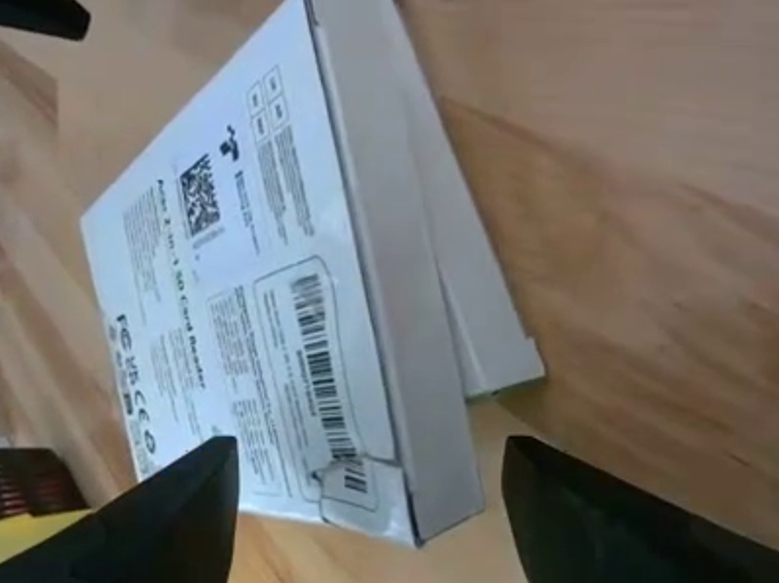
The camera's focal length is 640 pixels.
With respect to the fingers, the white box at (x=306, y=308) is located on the left.
